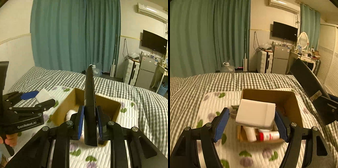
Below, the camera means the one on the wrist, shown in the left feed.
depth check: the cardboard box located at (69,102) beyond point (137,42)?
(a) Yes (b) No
(b) No

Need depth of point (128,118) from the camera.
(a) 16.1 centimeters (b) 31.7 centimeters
(b) 31.7 centimeters

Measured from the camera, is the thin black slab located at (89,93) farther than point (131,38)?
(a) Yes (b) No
(b) No

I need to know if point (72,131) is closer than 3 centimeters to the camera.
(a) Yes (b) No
(b) No

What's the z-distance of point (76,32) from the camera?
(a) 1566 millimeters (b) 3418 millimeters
(a) 1566 millimeters

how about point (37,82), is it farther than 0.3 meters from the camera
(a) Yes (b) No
(a) Yes

